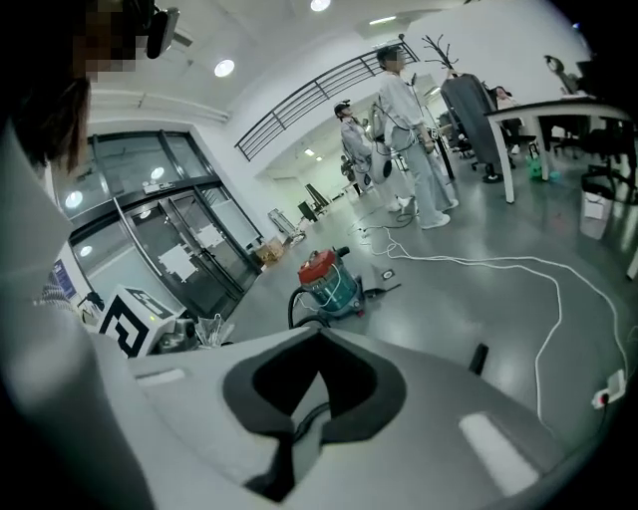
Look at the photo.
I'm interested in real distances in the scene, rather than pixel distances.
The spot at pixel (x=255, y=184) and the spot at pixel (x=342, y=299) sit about 470 cm from each other.
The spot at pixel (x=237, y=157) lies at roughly 391 cm from the camera.
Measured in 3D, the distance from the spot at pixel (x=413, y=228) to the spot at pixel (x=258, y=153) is 488 cm.
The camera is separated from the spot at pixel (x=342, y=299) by 93 cm.
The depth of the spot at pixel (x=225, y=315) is 226 cm.
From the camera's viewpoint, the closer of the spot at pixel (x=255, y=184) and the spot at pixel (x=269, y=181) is the spot at pixel (x=255, y=184).
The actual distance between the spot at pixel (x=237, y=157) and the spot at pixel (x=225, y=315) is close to 451 cm.
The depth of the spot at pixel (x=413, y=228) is 136 cm.
